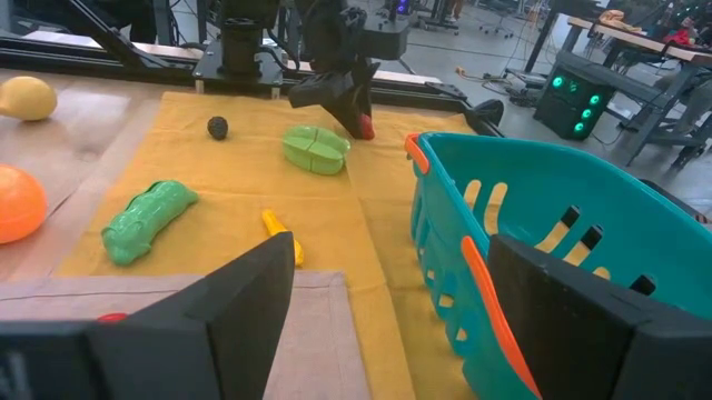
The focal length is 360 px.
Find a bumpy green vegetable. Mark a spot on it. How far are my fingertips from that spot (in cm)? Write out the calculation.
Where the fingertips would meet: pixel (389, 259), depth ≈ 10.9 cm
Bumpy green vegetable: pixel (145, 218), depth ≈ 26.0 cm
Ahead = object depth - fingertip depth = 26.0 - 10.9 = 15.1 cm
Right of the fingertips ≈ -16.2 cm
Down from the fingertips ≈ -0.3 cm
Straight-line distance = √(ahead² + right² + down²) = √(15.1² + (-16.2)² + (-0.3)²) = 22.1 cm
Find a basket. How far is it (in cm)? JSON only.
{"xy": [534, 232], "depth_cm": 33.6}
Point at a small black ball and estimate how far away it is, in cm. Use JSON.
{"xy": [218, 127], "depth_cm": 40.5}
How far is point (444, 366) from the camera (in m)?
0.236
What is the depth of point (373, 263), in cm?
29.0
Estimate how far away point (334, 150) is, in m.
0.377
